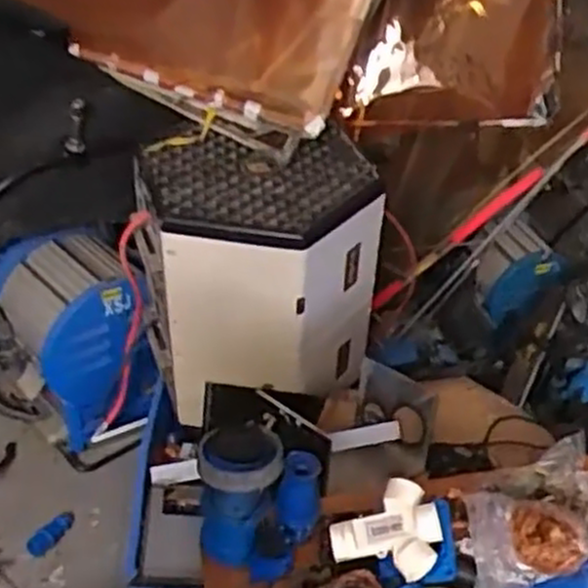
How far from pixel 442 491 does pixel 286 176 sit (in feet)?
2.344

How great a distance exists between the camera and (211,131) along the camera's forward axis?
163.4 cm

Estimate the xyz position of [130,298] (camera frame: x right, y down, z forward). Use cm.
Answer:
(-40.2, 1.1, 195.6)

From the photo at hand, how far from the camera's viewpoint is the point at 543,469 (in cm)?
122.7

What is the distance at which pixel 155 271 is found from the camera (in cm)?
159.2

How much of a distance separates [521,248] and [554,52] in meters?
0.869

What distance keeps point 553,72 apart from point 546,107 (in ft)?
0.261

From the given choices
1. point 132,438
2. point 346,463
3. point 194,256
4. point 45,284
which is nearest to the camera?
point 194,256

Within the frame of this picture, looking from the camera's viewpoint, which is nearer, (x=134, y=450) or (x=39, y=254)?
(x=39, y=254)

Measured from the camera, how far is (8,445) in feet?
7.211

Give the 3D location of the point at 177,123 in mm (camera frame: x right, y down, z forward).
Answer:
(-248, -367, 1683)

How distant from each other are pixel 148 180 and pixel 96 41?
1.877 ft

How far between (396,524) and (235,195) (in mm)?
719

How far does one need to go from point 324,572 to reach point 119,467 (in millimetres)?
1232

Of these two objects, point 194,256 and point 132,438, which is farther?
point 132,438

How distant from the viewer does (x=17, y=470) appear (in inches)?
85.55

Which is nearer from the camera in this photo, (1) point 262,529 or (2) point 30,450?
(1) point 262,529

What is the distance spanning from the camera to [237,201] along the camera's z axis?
1.482 m

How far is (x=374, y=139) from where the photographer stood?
189.1 cm

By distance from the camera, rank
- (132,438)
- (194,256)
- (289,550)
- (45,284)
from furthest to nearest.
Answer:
(132,438)
(45,284)
(194,256)
(289,550)

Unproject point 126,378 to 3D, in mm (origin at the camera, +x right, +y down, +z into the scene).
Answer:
(-426, 216, 2032)

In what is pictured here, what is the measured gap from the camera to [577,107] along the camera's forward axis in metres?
1.781

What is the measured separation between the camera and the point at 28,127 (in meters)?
1.718
